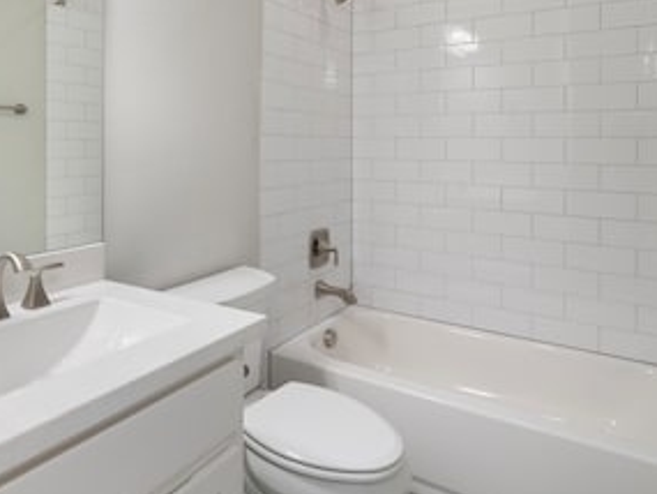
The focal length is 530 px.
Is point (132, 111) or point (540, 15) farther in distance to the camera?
point (540, 15)

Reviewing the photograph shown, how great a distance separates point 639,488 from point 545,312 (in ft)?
2.63

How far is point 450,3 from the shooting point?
2.24 meters

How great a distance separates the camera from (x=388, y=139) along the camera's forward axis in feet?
8.22

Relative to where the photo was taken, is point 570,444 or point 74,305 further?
point 570,444

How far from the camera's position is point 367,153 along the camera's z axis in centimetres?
257

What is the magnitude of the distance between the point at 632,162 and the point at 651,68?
36cm

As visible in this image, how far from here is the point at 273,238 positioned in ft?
6.97

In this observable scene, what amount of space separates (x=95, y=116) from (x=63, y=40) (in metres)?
0.22

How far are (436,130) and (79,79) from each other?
5.20 ft

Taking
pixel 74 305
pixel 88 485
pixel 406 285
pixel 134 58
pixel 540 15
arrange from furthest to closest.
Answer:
pixel 406 285 > pixel 540 15 > pixel 134 58 > pixel 74 305 > pixel 88 485

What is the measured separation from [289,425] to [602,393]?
1.32m

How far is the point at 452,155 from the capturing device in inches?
94.0

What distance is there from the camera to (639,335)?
2.19 m

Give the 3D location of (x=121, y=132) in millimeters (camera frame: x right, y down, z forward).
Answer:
(-607, -340, 1440)

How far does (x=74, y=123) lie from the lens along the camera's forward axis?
1324 millimetres

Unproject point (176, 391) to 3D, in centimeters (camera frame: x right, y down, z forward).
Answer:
(-27, 23, 95)

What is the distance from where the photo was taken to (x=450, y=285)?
2498 millimetres

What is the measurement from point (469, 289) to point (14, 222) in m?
1.86

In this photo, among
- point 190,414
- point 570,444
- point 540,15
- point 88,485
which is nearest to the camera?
point 88,485

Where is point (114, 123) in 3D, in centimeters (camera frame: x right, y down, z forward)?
(-62, -36, 141)

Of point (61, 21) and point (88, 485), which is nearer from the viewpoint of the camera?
point (88, 485)

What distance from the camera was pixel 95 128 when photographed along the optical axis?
4.51 feet
